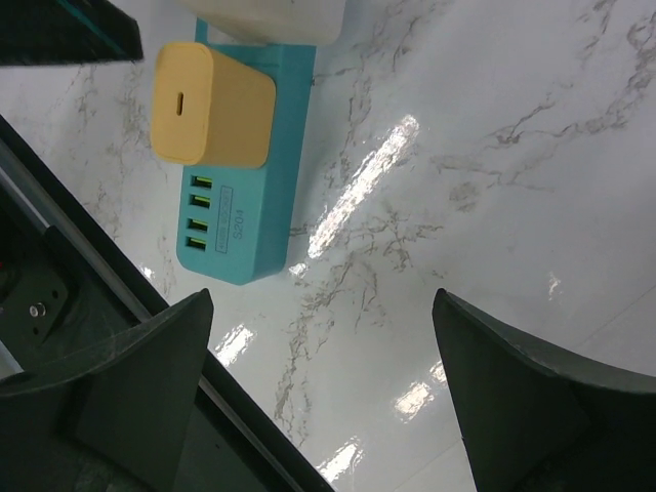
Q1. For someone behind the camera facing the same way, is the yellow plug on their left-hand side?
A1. yes

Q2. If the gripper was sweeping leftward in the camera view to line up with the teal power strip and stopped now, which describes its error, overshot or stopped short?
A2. stopped short

